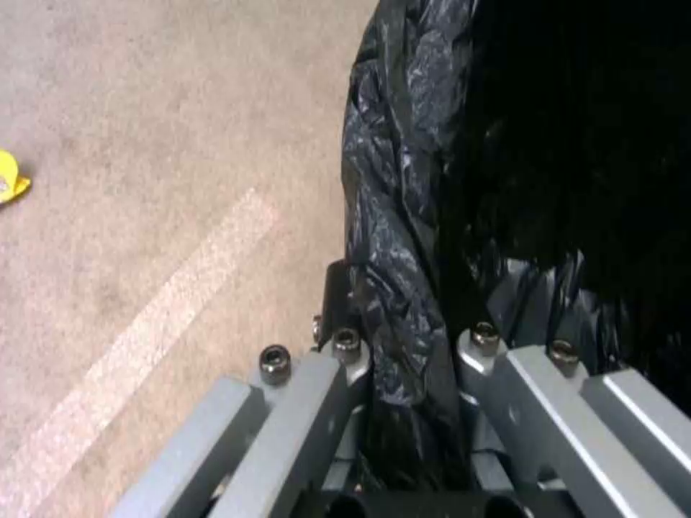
Question: Camera distance of the surface at (226,240)?
A) 611 mm
B) 361 mm
Answer: B) 361 mm

Question: Say the depth of the surface at (155,353).
A) 327 mm
B) 192 mm
Answer: A) 327 mm

Question: Tell me the distance between the camera and the surface at (92,237).
A) 214 mm
B) 368 mm
Answer: B) 368 mm

Question: What's the range from the camera to the surface at (193,291)?
A) 345 mm
B) 174 mm
Answer: A) 345 mm

Question: How far off is the surface at (37,188) from whoever took this picture?
A) 389 mm
B) 206 mm
Answer: A) 389 mm

Question: What's the range from the camera to the surface at (268,161)?
A) 186 mm
B) 390 mm
C) 88 mm
Answer: B) 390 mm

